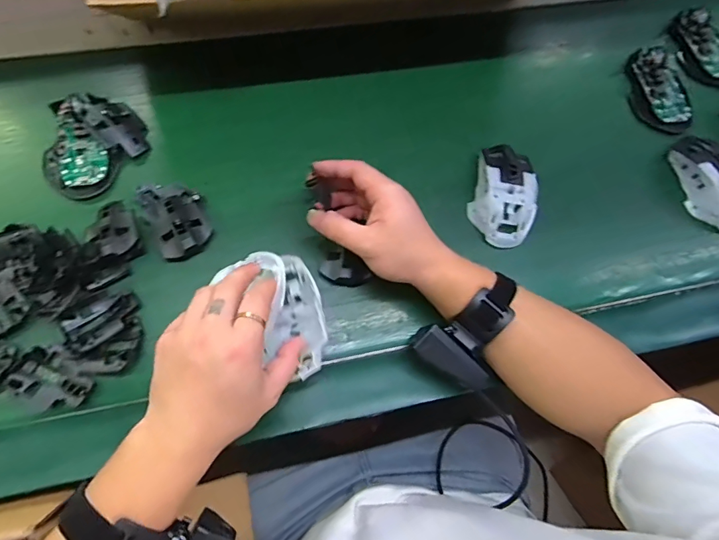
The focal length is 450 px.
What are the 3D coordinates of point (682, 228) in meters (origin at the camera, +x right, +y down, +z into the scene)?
(0.373, -0.048, 0.540)

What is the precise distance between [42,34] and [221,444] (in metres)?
0.504

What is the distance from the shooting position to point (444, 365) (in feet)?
1.314

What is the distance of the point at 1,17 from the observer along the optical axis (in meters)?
0.492

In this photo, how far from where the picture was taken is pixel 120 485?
28.0 centimetres

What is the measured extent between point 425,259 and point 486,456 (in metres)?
0.331

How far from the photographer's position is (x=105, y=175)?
0.444 metres

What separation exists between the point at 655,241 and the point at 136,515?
24.66 inches

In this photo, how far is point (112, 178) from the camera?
445mm

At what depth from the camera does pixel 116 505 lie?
0.273 metres

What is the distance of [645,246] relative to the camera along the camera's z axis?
23.76 inches

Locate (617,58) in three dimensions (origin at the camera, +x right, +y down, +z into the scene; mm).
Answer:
(312, -256, 562)

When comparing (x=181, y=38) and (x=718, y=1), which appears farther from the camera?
(x=718, y=1)

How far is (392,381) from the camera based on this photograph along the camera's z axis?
1.383ft

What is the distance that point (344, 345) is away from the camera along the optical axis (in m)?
0.431

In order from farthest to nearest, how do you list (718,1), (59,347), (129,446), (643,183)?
(718,1) → (643,183) → (59,347) → (129,446)

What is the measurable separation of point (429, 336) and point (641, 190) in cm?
36.9

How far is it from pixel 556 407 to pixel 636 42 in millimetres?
526

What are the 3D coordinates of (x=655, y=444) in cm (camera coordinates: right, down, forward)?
(21.5, 12.7, 33.9)

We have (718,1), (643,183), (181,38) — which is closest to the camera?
(181,38)

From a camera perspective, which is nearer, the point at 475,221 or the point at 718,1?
the point at 475,221

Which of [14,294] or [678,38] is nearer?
[14,294]

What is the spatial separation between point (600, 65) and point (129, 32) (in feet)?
1.874
